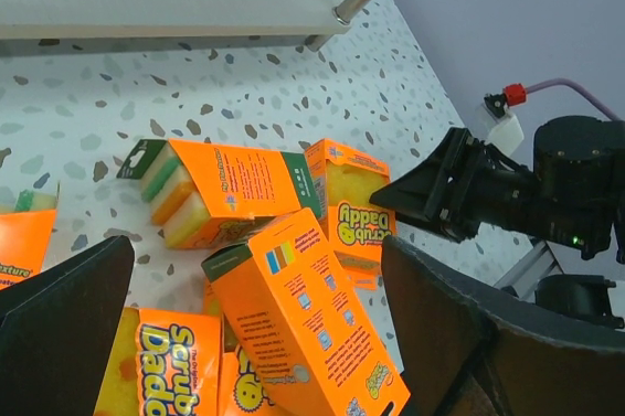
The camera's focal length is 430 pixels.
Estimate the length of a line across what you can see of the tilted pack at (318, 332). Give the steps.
Real size ≈ 9.2 cm
Endpoints: (253, 368), (363, 308)
Size in the image = √((363 − 253)² + (368 − 308)²) = 125 px
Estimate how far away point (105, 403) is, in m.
0.26
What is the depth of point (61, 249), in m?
0.32
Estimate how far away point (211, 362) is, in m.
0.31
